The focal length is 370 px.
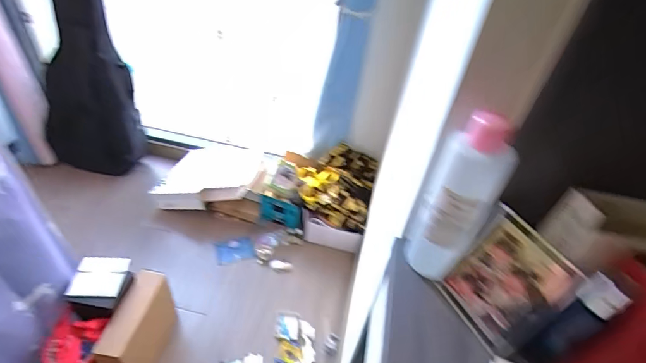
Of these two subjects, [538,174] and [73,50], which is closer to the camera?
[538,174]

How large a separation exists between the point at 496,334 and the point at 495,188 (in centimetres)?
20.5

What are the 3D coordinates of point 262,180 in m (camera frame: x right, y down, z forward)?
(-0.247, -0.004, 1.519)

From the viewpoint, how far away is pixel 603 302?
40.4 cm

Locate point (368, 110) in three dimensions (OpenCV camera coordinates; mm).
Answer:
(200, -312, 1642)

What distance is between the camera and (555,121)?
48.2cm

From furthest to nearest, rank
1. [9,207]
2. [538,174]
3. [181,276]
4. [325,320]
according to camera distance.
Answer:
[181,276] > [325,320] > [9,207] > [538,174]

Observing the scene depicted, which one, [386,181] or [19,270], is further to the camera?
[386,181]

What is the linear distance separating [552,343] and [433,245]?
186 millimetres

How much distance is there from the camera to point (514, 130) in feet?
1.485

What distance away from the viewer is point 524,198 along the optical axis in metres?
0.568

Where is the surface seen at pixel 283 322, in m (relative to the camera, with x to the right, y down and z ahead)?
(-0.138, 0.494, 1.299)

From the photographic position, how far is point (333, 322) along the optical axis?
1312 millimetres

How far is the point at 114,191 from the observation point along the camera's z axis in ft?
5.251

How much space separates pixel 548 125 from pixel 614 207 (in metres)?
0.125

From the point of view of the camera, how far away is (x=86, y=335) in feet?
3.199

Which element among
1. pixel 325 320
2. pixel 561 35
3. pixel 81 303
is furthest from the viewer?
pixel 325 320

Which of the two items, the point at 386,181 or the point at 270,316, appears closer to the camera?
the point at 270,316

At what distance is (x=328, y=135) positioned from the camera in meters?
1.791

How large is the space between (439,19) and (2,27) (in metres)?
1.474

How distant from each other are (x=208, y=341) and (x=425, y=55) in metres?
1.174

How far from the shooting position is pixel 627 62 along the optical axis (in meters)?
0.431

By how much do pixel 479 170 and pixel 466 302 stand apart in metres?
0.208
